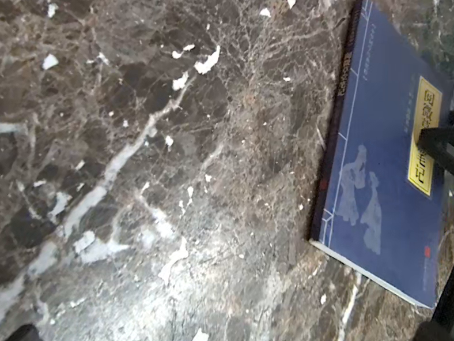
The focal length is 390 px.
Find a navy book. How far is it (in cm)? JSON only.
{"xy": [379, 199], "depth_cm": 26.9}
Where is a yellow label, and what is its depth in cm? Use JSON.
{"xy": [428, 98], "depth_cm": 33.3}
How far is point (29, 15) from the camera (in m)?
0.151
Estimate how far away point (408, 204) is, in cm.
29.0
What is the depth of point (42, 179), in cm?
14.5
